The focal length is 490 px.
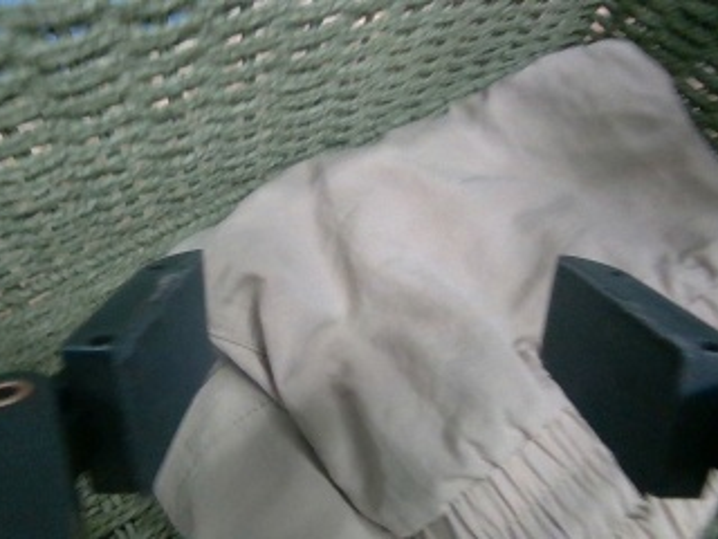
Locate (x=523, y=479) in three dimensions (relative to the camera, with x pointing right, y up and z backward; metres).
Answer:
(0.046, -0.059, -0.140)

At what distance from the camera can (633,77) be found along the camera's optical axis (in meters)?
0.22

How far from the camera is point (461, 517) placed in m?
0.13

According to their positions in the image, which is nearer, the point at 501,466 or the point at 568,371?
the point at 568,371

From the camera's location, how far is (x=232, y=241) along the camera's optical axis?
0.16 m

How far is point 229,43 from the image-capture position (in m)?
0.16

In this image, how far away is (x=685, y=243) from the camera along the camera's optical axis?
0.20 meters

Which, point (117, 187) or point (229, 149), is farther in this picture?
point (229, 149)

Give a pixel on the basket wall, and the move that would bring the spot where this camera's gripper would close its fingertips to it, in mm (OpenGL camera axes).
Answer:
[81, 135], offset (-91, 50, -35)

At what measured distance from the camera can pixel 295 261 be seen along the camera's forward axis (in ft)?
0.57

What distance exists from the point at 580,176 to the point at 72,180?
0.21 metres

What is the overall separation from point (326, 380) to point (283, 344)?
0.02m

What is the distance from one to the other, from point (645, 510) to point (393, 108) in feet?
0.65

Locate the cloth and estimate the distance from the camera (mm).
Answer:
[418,245], 196 mm

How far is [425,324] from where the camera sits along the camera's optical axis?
16.7cm

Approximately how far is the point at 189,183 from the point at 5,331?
0.293 feet

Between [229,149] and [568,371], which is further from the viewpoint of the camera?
[229,149]

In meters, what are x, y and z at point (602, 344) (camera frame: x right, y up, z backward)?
(0.041, -0.013, -0.085)

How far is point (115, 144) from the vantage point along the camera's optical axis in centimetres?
15.9
